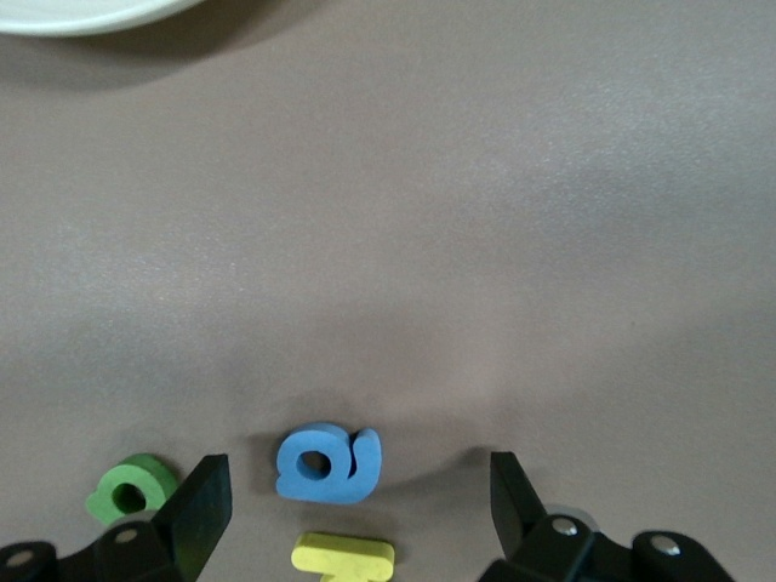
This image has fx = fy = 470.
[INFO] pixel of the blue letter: (327,462)
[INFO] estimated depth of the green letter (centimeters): 16.1
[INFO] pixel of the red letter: not in the image
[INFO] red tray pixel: not found
